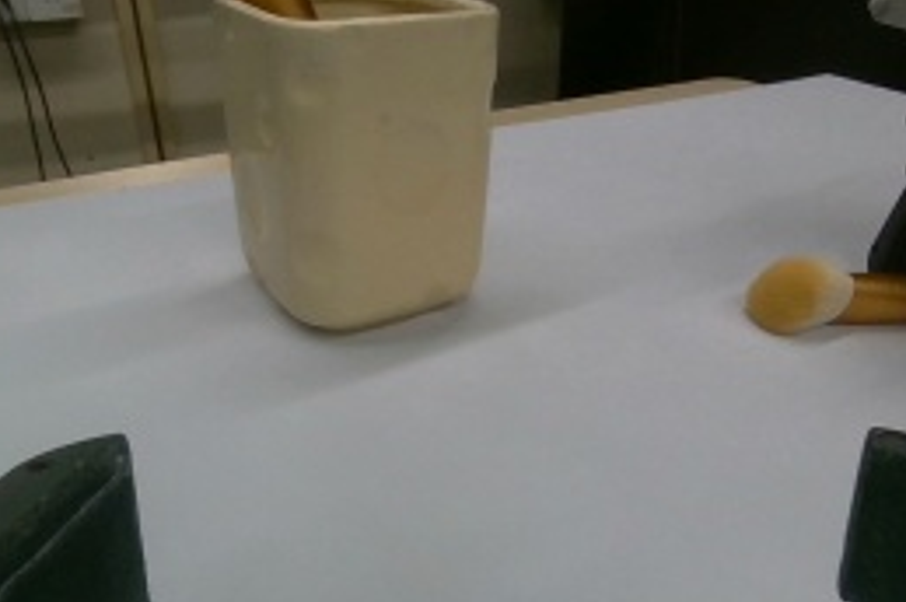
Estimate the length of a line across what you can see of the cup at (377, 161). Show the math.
Physical size: about 9.5 cm
Edges: (232, 161), (487, 161)
Size in the image = 487 - 232 = 255 px
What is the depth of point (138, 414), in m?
0.248
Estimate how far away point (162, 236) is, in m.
0.361
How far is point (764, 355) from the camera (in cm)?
28.5
